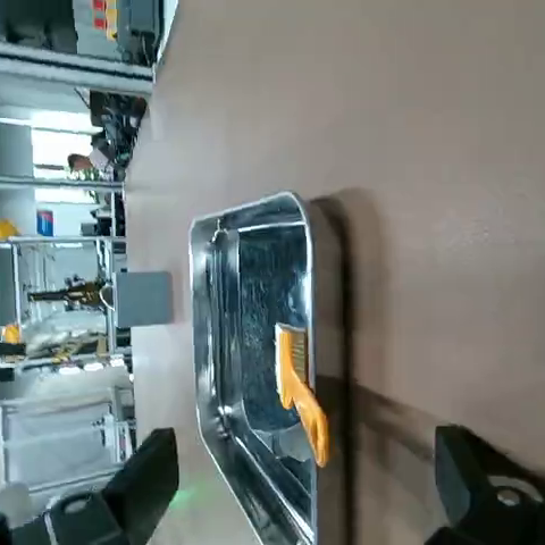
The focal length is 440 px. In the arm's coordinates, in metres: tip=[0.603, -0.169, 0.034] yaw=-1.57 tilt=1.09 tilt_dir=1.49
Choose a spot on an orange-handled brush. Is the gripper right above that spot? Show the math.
Orange-handled brush: at (299, 393)
Where the gripper would land: (315, 427)
Error right in the picture ≈ -0.032 m
Error up in the picture ≈ 0.003 m
Picture right, in the arm's axes = (cos(yaw), sin(yaw)) = (cos(-1.57), sin(-1.57)) = (0.001, -1.000)
Picture up, in the arm's axes = (-sin(yaw), cos(yaw)) = (1.000, 0.001)
Move = error right × picture right + error up × picture up = -0.032 × (0.001, -1.000) + 0.003 × (1.000, 0.001) = (0.003, 0.032) m
Goal = tip + move = (0.603, -0.169) + (0.003, 0.032) = (0.606, -0.137) m
Distance to move = √(0.003² + 0.032²) = 0.032 m
Lined up (within 0.02 m)? 0.032 ≥ 0.02, so no
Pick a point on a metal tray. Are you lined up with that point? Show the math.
Metal tray: at (212, 341)
Where the gripper would land: (315, 427)
Error right in the picture ≈ -0.284 m
Error up in the picture ≈ -0.020 m, after correcting for the viewing angle (in raw pixels, the point is above the landing spot)
Picture right, in the arm's axes = (cos(yaw), sin(yaw)) = (cos(-1.57), sin(-1.57)) = (0.001, -1.000)
Picture up, in the arm's axes = (-sin(yaw), cos(yaw)) = (1.000, 0.001)
Move = error right × picture right + error up × picture up = -0.284 × (0.001, -1.000) + (-0.020) × (1.000, 0.001) = (-0.020, 0.284) m
Goal = tip + move = (0.603, -0.169) + (-0.020, 0.284) = (0.583, 0.115) m
Distance to move = √((-0.020)² + 0.284²) = 0.285 m
Lined up (within 0.02 m)? 0.285 ≥ 0.02, so no
